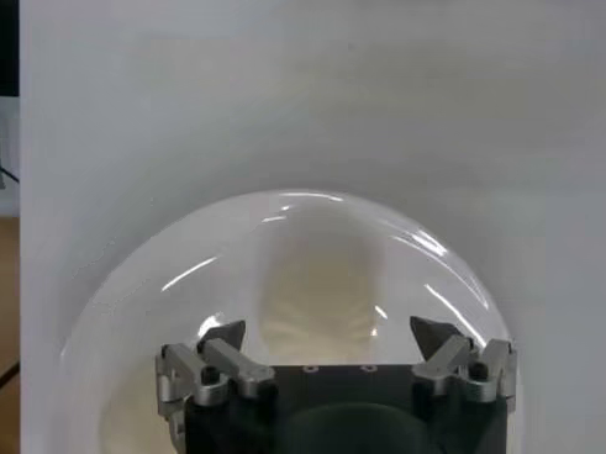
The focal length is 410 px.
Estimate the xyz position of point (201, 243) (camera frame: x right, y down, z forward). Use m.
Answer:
(-0.065, 0.011, 0.263)

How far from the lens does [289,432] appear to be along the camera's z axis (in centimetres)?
12.6

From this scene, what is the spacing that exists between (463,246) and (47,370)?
0.303 metres

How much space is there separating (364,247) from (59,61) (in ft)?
0.781

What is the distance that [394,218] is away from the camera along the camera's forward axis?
26.8cm

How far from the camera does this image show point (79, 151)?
0.275 m

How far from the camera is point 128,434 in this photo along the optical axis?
27.0cm

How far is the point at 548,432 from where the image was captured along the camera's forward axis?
30.3cm

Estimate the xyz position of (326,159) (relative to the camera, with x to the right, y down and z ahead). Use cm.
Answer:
(1.7, -4.7, 28.6)

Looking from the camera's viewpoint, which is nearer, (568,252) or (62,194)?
(62,194)

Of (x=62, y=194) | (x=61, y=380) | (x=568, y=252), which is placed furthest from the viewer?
(x=568, y=252)

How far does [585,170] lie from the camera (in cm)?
30.0

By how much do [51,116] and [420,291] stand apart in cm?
27.6

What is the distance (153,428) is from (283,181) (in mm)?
190

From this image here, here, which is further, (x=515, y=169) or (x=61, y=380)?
(x=515, y=169)

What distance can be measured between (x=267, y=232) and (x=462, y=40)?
0.197m

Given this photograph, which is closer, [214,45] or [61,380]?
[61,380]

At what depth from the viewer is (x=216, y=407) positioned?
14.2 centimetres

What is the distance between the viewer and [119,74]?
10.86 inches

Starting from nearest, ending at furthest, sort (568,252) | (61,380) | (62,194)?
(61,380), (62,194), (568,252)

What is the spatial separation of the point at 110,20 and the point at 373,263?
0.241 metres

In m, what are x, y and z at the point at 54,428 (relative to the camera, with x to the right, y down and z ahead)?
(-0.156, 0.127, 0.255)

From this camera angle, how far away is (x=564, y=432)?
0.304 meters
